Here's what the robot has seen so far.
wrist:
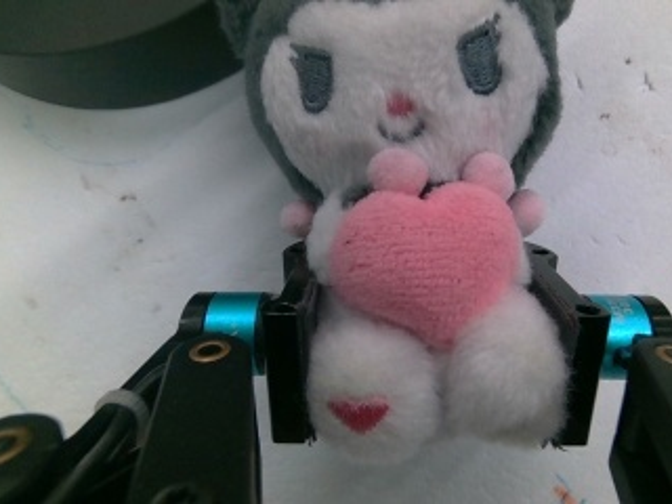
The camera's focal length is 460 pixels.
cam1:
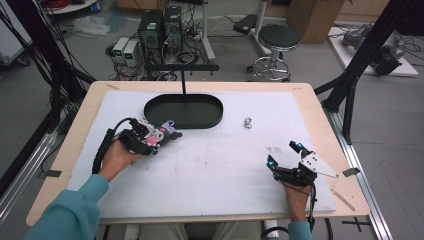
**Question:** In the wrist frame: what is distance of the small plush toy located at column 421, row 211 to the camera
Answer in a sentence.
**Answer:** I'd estimate 5.8 cm.

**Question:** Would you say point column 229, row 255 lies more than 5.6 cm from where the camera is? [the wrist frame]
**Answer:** Yes

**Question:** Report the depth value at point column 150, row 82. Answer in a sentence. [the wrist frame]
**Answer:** I'd say 13.9 cm.

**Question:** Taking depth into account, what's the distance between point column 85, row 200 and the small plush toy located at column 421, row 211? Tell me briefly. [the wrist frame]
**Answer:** Just about 12.6 cm.

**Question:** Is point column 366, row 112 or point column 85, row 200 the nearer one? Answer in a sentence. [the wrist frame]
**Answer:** Point column 366, row 112 is in front.

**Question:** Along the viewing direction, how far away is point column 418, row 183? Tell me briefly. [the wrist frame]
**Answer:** Approximately 6.5 cm.

